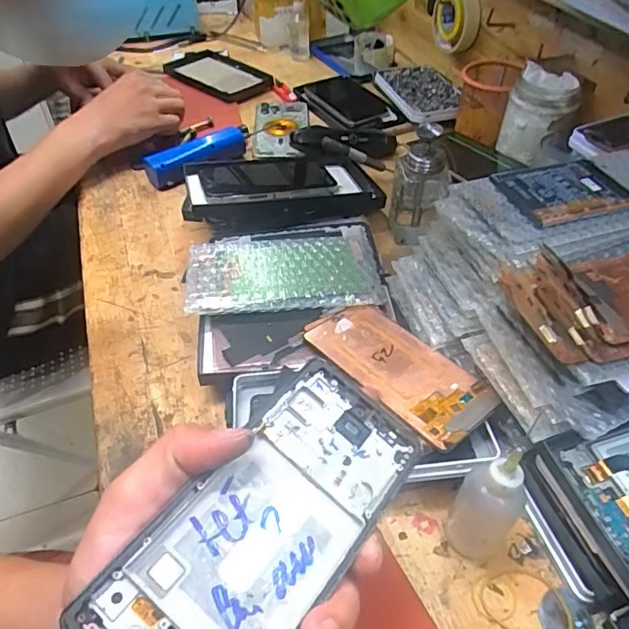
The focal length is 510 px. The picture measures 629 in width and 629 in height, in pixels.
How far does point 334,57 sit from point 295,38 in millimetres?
72

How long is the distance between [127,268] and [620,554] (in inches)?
18.56

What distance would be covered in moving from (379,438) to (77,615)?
0.147 metres

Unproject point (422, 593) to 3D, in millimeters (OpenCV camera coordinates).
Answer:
(68, 177, 323)

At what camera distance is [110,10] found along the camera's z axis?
32.81 inches

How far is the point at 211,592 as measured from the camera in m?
0.201

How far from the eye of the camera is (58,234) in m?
0.719

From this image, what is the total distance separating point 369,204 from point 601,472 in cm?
33.5

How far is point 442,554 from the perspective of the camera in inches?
13.38

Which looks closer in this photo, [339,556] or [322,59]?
[339,556]

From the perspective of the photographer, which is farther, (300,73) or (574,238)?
(300,73)

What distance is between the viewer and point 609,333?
0.952 feet

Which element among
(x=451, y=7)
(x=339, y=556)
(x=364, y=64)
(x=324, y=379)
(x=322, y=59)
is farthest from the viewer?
(x=322, y=59)

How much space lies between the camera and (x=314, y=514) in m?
0.228

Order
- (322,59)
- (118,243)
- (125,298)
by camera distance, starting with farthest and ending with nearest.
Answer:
(322,59) → (118,243) → (125,298)

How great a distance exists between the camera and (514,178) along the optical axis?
0.363 meters

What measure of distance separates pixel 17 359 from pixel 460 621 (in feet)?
2.112

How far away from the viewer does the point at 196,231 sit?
1.872ft

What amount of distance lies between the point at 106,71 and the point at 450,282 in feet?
2.052

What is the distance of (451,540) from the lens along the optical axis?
34.3cm

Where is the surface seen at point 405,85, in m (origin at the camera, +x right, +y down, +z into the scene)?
(0.131, -0.331, 0.733)

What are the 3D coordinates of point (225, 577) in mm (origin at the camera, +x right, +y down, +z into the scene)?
(-36, 106, 205)

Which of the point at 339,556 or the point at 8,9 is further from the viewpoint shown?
the point at 8,9
